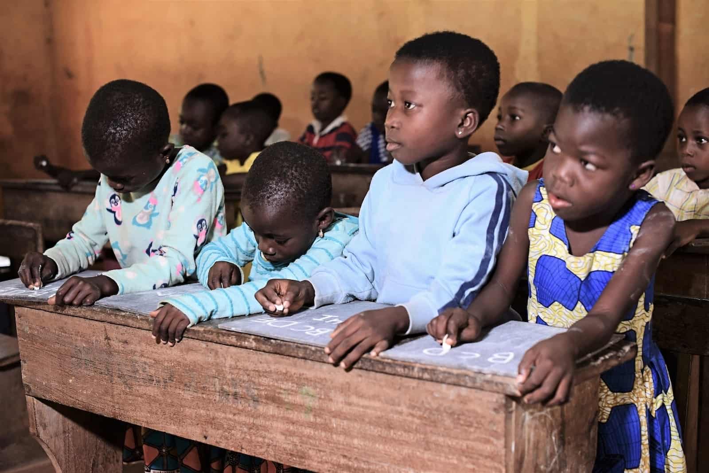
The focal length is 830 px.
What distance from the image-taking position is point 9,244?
11.0 ft

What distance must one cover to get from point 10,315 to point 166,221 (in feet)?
5.09

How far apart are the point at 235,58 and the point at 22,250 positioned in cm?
438

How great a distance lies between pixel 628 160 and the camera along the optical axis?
1.56 meters

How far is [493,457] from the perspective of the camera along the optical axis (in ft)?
4.49

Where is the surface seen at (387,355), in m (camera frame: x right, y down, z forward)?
(0.06, 0.21, 1.47)

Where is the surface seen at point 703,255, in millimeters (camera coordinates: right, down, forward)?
(1032, 56, 2443)

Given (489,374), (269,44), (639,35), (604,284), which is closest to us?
(489,374)

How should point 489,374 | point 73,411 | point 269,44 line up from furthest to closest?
1. point 269,44
2. point 73,411
3. point 489,374

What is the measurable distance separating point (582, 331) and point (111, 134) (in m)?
1.43

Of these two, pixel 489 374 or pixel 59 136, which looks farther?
pixel 59 136

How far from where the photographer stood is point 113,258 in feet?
15.9

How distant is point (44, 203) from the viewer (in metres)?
4.83

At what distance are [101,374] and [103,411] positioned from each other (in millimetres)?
97

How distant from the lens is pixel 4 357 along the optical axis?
3002 mm

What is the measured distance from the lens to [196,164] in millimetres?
2416

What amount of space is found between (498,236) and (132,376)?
3.01ft

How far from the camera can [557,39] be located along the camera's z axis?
551 cm

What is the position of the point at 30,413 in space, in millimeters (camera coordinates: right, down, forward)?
(-905, 496, 2309)

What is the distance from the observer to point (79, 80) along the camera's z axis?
27.0 ft

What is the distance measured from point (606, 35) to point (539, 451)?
173 inches

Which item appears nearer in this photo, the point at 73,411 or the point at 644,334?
the point at 644,334

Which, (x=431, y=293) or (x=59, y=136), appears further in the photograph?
(x=59, y=136)
